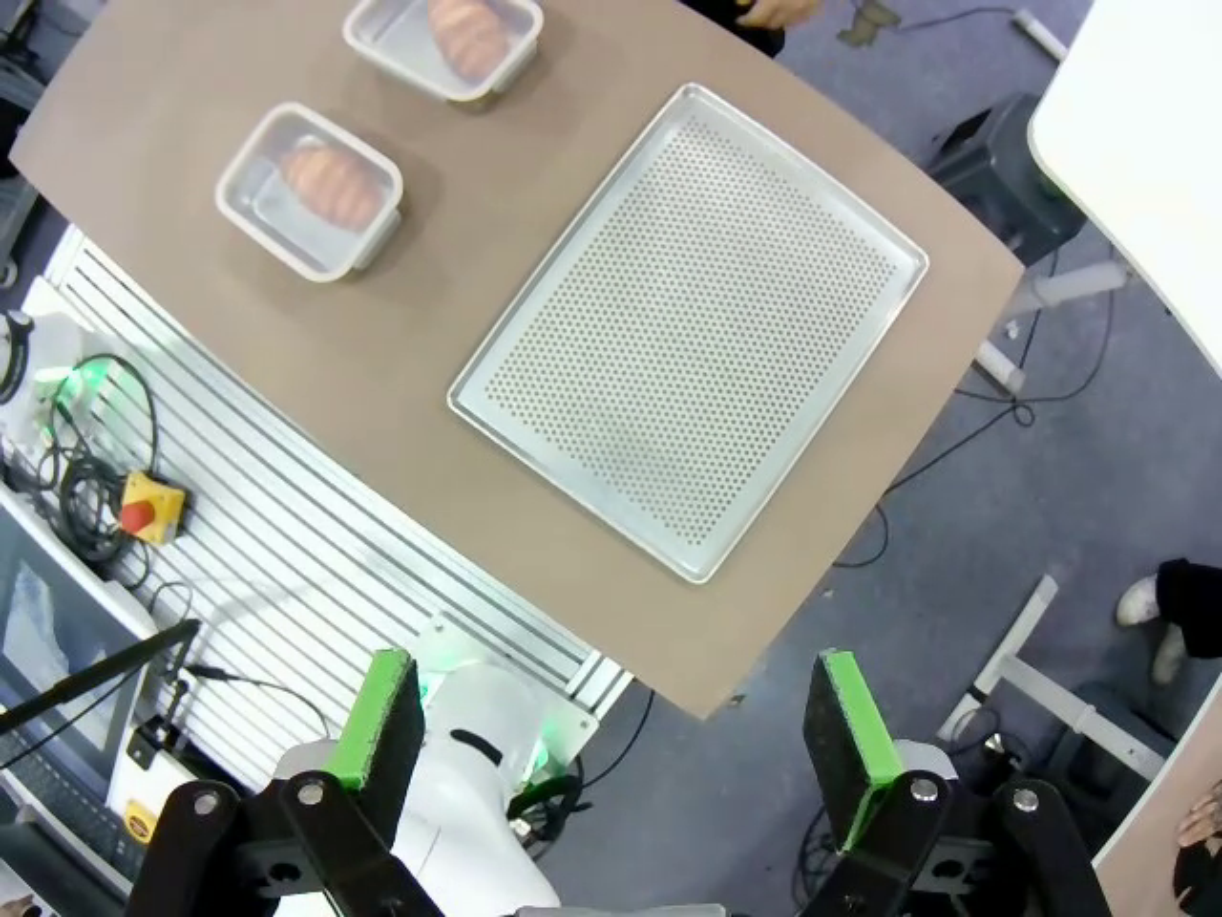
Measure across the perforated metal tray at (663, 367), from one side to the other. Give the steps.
True size: about 30.6 cm
Opposite edges: (562, 236), (820, 423)
Size in the image = sqrt((820 - 562)^2 + (423 - 236)^2) = 319 px
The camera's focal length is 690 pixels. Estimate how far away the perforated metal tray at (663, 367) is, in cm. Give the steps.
Distance = focal length * true size / size in the image = 690 * 30.6 / 319 = 66.2 cm
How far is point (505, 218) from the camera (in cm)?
64.0
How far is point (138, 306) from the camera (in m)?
0.775
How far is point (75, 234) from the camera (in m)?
0.765
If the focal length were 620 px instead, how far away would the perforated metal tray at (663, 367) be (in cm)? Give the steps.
Distance = focal length * true size / size in the image = 620 * 30.6 / 319 = 59.5 cm
